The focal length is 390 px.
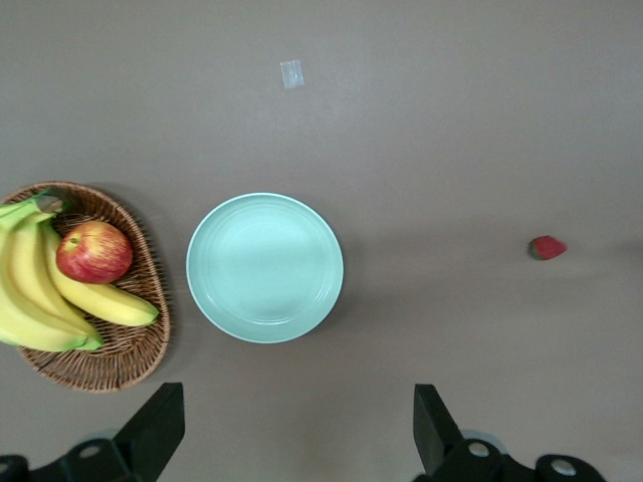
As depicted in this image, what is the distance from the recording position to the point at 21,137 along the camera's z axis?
1.564 ft

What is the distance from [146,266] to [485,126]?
46.6 centimetres

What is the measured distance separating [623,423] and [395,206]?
1.577 feet

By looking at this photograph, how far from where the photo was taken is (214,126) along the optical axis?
48.0cm

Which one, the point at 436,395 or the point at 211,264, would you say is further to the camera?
the point at 211,264

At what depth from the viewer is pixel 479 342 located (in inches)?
21.54

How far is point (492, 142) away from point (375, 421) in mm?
421

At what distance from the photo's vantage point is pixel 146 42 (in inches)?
18.04

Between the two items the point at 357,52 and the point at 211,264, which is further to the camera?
the point at 211,264

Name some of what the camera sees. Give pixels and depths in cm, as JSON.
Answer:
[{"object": "empty plate", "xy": [264, 268], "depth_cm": 51.4}]

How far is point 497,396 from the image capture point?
565 mm

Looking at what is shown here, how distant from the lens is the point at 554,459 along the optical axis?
0.10m

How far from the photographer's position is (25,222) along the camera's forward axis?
0.43 meters

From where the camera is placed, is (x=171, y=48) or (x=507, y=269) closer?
(x=171, y=48)

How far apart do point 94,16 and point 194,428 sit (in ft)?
1.81

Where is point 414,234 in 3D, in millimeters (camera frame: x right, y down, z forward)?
(118, -14, 514)

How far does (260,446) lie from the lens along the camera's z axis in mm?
574

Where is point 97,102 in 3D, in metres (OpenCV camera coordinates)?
(-0.276, -0.174, 0.471)
